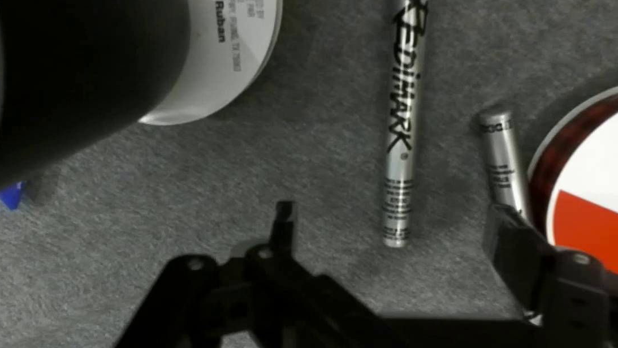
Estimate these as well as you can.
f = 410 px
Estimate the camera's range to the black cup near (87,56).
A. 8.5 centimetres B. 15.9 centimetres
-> A
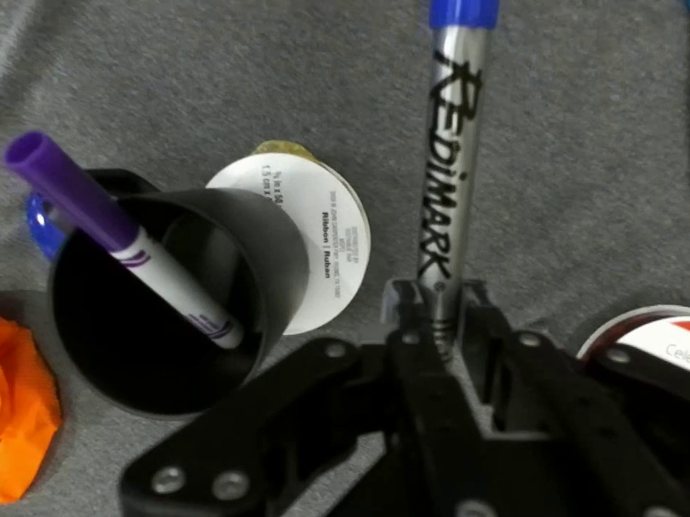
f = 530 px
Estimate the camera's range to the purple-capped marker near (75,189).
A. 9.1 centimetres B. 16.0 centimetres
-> B
